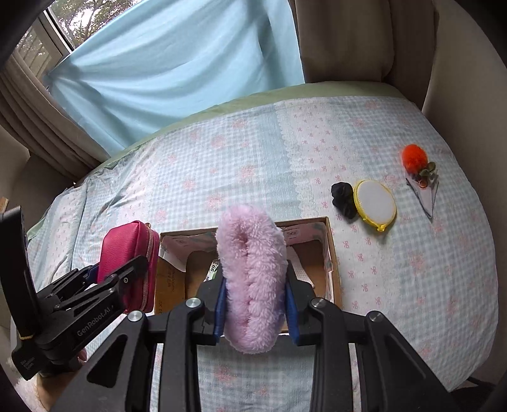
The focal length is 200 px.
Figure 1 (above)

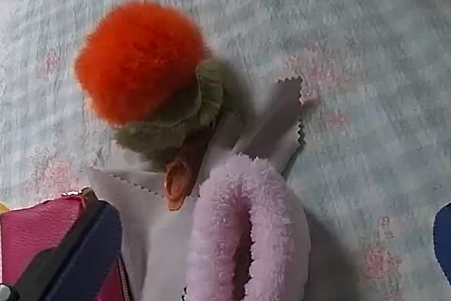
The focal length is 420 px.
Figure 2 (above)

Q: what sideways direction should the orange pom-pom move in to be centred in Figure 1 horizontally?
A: Left.
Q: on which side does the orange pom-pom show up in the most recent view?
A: Left.
